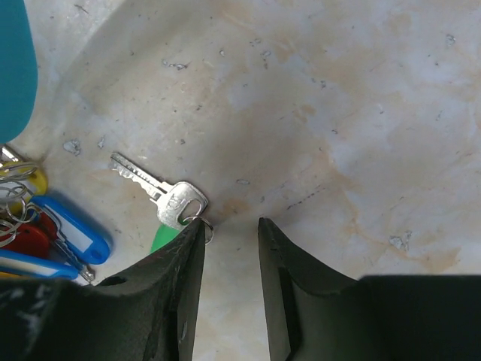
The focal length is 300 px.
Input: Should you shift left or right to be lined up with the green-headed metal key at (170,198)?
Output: left
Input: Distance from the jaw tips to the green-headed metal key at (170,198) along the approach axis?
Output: 0.010 metres
